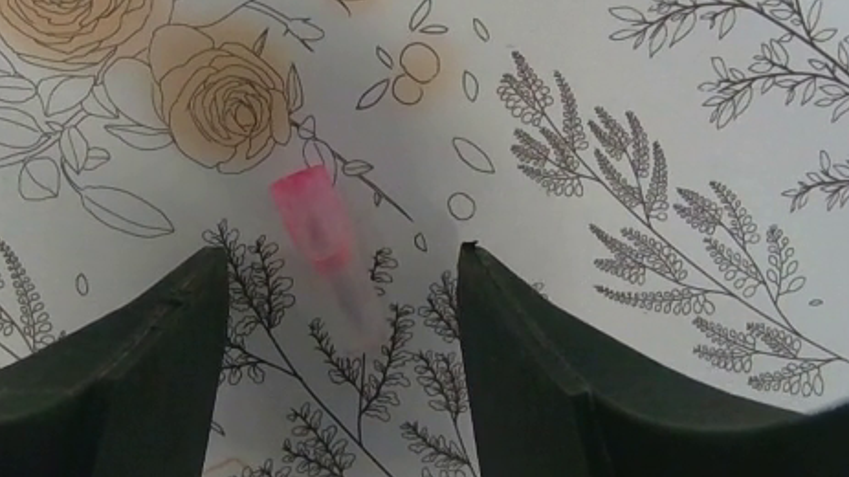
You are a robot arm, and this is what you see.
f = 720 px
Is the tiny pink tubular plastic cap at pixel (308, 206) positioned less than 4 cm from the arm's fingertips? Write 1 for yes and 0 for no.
1
